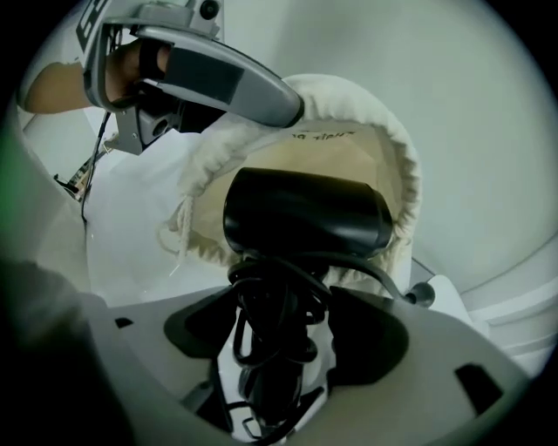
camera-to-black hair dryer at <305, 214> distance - 10 cm
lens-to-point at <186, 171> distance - 9 cm
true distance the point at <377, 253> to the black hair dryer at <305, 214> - 8 cm
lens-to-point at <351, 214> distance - 10 cm
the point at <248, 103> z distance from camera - 5 cm
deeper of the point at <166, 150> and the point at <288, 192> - the point at <166, 150>
